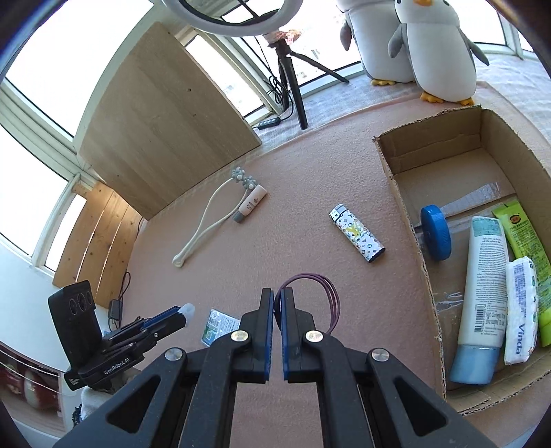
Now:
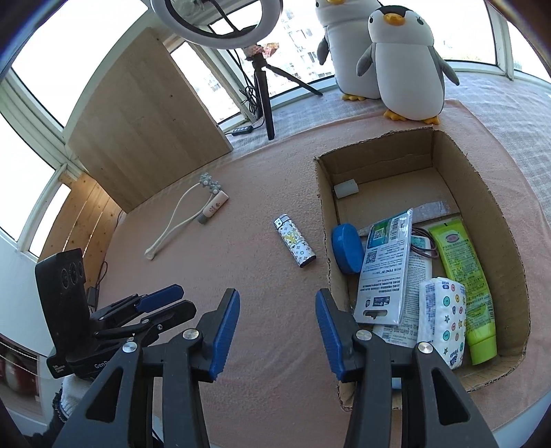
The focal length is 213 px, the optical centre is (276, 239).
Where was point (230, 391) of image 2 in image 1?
[290, 412]
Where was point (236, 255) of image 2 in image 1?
[287, 254]
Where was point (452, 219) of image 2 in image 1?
[510, 200]
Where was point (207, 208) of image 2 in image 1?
[244, 205]
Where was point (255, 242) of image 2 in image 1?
[308, 238]
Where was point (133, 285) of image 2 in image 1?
[161, 296]
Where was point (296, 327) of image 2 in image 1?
[370, 333]
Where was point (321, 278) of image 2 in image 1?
[394, 272]
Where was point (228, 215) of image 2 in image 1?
[269, 211]
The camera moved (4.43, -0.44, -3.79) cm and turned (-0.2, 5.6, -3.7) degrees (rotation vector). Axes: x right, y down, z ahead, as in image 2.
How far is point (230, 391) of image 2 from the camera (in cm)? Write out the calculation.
In image 1: (290, 412)
Lens distortion: too large to triangulate
Depth ~ 21.1 cm
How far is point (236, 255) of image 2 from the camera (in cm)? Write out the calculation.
In image 1: (287, 254)
Lens distortion: small
Without the rotation = (287, 254) rotated by (0.2, -5.6, 3.7) degrees = (265, 253)
Shift in x = 265 - 236 = 29 px
Pixels from centre = 265 - 276 = -11 px
Depth = (focal length * move right - pixels from centre * move ahead) / shift = (213 * 4.43 - (-11) * (-3.79)) / 29 = (943.59 - 41.69) / 29 = 901.9 / 29 = 31.1 cm
